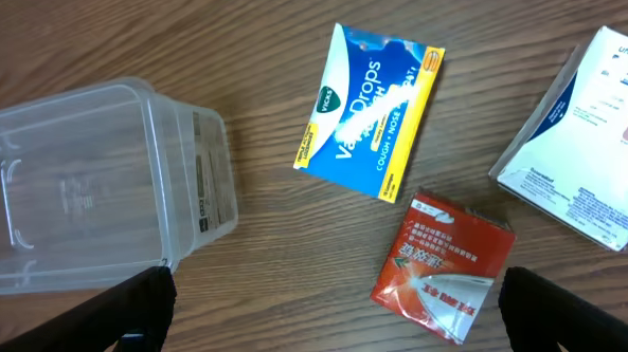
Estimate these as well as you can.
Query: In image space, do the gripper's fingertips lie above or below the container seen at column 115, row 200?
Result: In the camera image, the gripper's fingertips are below the container seen at column 115, row 200.
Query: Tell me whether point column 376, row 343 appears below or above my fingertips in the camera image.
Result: In the camera image, point column 376, row 343 is below the fingertips.
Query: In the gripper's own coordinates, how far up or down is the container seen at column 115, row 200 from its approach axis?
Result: You'd move 4.4 inches down.
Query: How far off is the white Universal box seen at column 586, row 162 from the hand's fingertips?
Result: That's about 7.5 inches.
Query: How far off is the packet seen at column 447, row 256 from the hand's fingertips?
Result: That's about 6.4 inches.
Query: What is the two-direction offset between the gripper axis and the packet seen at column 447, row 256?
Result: Move 3.1 inches right and 3.4 inches down.
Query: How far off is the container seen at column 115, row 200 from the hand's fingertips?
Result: That's about 13.3 inches.
